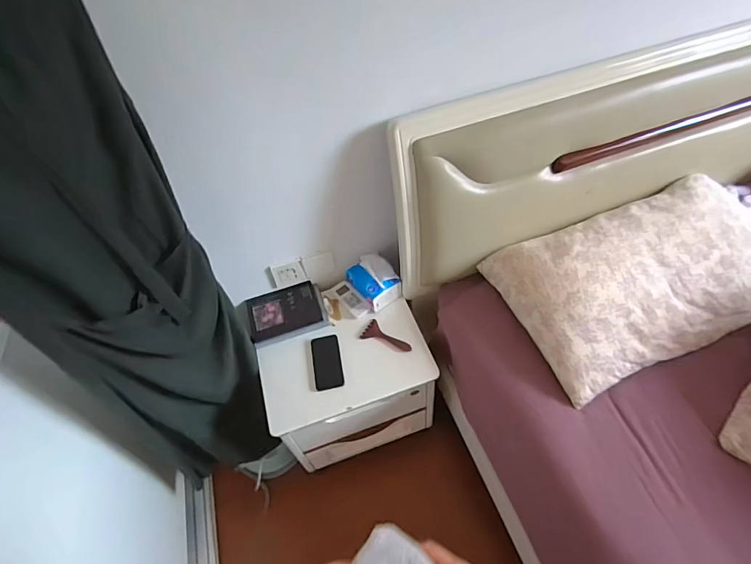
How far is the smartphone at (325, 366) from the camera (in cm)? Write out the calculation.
Opposite edges: (322, 336), (330, 389)
Actual span across the line of sight ≈ 14.1 cm
Apparent span = √((330 − 322)² + (389 − 336)²) = 54 px
Focal length ≈ 420 px
Distance = focal length × actual span / apparent span = 420 × 14.1 / 54 = 109.7 cm
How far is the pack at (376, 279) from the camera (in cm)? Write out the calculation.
Opposite edges: (361, 256), (398, 298)
Actual span across the line of sight ≈ 15.8 cm
Apparent span = √((398 − 361)² + (298 − 256)²) = 56 px
Distance = focal length × actual span / apparent span = 420 × 15.8 / 56 = 118.5 cm
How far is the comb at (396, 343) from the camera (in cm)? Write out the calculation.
Opposite edges: (361, 332), (412, 348)
Actual span across the line of sight ≈ 14.4 cm
Apparent span = √((412 − 361)² + (348 − 332)²) = 53 px
Distance = focal length × actual span / apparent span = 420 × 14.4 / 53 = 114.1 cm
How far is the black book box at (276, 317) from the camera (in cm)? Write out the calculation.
Opposite edges: (243, 324), (322, 299)
Actual span across the line of sight ≈ 23.6 cm
Apparent span = √((322 − 243)² + (324 − 299)²) = 83 px
Distance = focal length × actual span / apparent span = 420 × 23.6 / 83 = 119.4 cm
